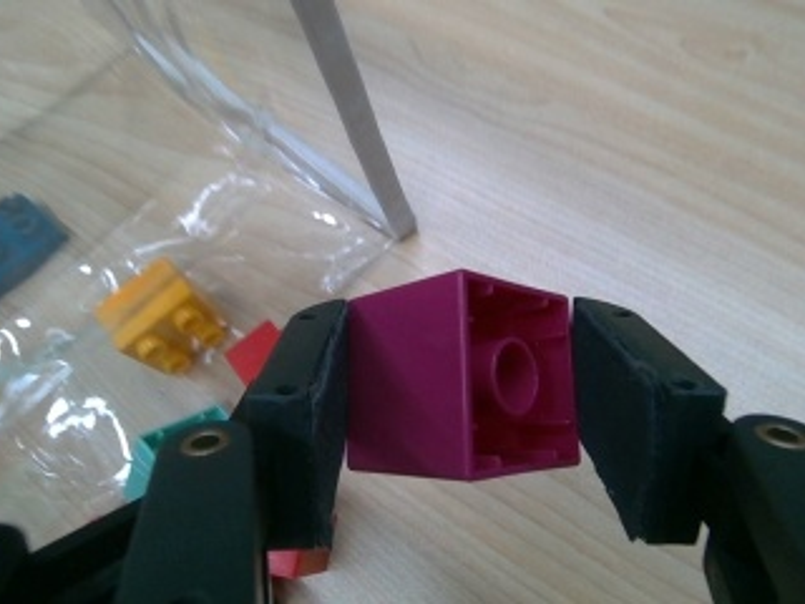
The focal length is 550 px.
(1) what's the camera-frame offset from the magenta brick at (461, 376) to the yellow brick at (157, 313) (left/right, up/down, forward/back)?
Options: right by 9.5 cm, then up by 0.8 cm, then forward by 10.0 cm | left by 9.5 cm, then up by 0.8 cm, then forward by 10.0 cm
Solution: left by 9.5 cm, then up by 0.8 cm, then forward by 10.0 cm
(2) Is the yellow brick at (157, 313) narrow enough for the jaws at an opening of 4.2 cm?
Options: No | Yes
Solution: Yes
